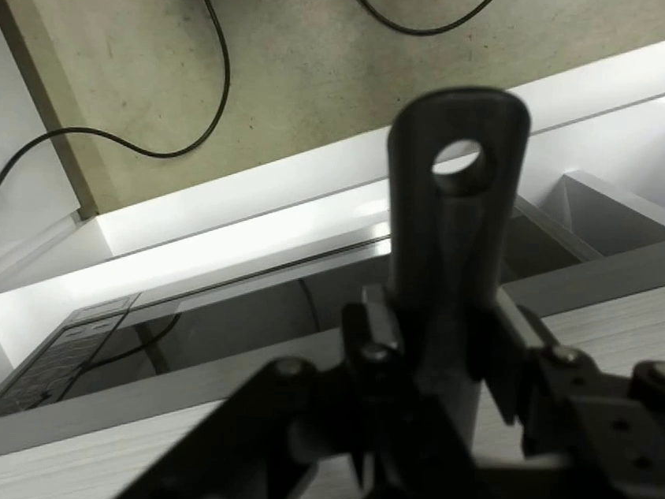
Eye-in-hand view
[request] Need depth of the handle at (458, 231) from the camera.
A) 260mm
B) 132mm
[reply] B)
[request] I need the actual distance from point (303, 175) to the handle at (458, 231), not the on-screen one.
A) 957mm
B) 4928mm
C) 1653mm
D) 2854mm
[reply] A)
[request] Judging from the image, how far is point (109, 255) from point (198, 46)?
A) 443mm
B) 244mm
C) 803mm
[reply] A)
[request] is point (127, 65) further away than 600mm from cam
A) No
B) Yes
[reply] B)
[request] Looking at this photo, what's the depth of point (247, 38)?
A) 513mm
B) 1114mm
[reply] B)
